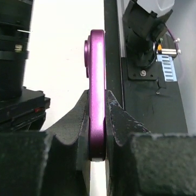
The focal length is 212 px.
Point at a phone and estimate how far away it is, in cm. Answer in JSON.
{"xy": [97, 83], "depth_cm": 11.1}
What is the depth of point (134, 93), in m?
0.467
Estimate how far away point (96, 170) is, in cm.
38.9
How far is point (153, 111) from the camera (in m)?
0.451
